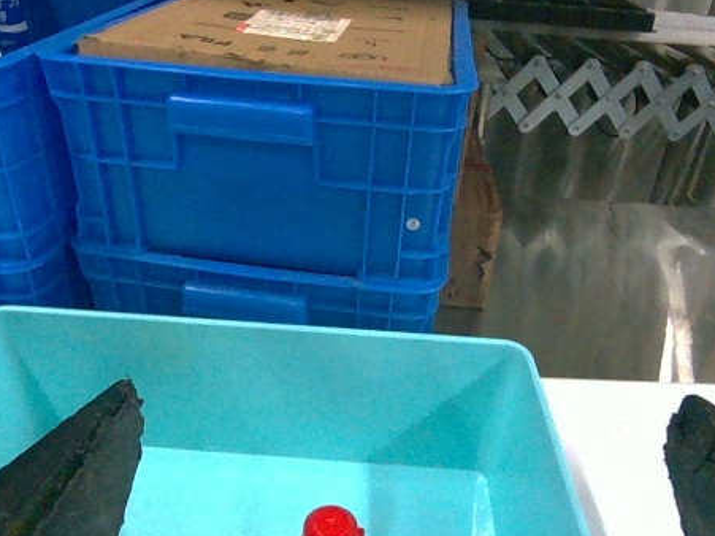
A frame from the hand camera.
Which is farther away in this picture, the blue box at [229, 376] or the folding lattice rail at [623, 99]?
folding lattice rail
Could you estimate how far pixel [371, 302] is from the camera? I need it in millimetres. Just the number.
512
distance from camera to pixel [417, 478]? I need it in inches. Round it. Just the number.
16
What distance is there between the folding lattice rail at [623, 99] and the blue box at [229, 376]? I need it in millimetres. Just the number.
1250
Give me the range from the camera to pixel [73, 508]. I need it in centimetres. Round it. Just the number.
8
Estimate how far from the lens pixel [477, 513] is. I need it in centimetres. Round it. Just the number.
38
